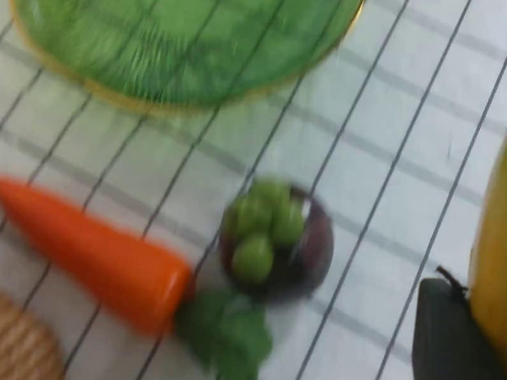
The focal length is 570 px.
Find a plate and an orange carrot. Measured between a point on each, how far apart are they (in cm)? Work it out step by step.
Plate: pixel (180, 23), depth ~ 40.4 cm
Orange carrot: pixel (132, 273), depth ~ 30.5 cm
Difference across the image ~ 16.0 cm
Depth difference = 40.4 - 30.5 = 9.9 cm
Distance = sqrt(difference across the image**2 + depth difference**2) = sqrt(16.0**2 + 9.9**2) = 18.8 cm
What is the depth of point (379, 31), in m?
0.399
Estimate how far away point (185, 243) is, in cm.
34.5
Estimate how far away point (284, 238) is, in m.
0.290
